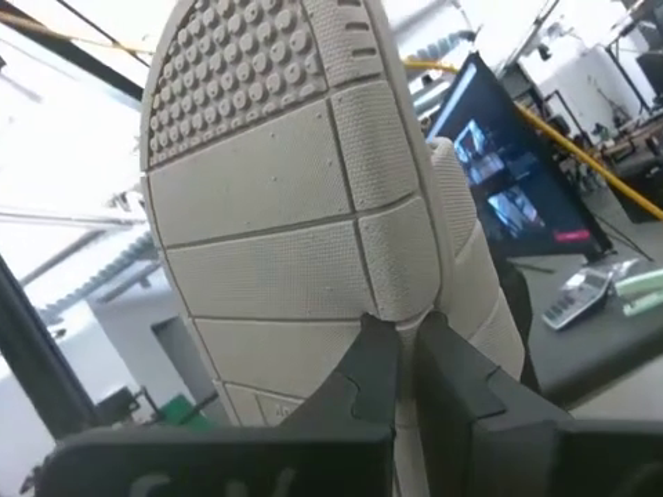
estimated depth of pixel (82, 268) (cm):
408.8
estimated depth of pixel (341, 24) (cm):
9.3
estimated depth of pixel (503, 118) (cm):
70.4
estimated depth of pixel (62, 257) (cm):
395.3
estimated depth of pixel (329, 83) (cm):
9.6
